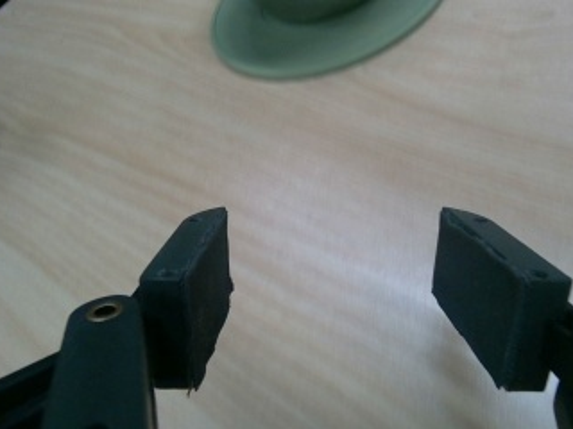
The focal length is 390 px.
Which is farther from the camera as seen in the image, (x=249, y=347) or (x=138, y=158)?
(x=138, y=158)

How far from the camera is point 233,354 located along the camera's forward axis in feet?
0.508

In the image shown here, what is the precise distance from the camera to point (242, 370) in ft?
0.493

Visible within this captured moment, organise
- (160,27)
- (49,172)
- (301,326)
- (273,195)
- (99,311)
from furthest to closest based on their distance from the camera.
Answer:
(160,27), (49,172), (273,195), (301,326), (99,311)

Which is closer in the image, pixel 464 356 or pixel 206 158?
pixel 464 356

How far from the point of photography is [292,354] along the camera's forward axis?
14.7cm

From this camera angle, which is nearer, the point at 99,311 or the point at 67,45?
the point at 99,311

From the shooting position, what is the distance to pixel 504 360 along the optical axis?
0.242 ft

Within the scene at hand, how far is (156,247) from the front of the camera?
196 millimetres

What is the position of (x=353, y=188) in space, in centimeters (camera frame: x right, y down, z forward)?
(3.0, -1.2, 17.3)

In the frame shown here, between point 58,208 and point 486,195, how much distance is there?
235 mm

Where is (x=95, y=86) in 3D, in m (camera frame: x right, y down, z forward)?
(-0.143, -0.096, 0.296)

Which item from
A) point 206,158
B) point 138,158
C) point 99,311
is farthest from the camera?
point 138,158

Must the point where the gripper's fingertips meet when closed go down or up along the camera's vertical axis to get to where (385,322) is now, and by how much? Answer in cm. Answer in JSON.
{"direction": "down", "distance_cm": 3.3}

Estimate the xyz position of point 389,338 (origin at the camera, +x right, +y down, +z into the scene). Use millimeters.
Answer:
(37, 44, 138)

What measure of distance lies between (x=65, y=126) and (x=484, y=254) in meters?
0.295

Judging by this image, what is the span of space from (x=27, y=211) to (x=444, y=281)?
0.834 ft

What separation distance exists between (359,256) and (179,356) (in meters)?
0.097

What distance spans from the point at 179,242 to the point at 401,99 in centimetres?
14.4

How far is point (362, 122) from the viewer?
189 millimetres

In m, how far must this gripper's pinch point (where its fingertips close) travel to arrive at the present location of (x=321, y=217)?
0.060

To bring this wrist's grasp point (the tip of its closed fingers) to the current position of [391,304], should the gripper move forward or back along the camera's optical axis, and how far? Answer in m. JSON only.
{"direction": "forward", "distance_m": 0.031}

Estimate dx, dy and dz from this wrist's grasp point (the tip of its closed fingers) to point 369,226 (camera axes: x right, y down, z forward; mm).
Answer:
(22, -2, 49)

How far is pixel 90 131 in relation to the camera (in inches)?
10.57

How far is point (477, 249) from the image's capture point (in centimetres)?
8.2

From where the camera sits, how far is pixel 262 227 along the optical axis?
17.9cm

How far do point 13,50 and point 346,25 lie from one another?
0.345 m
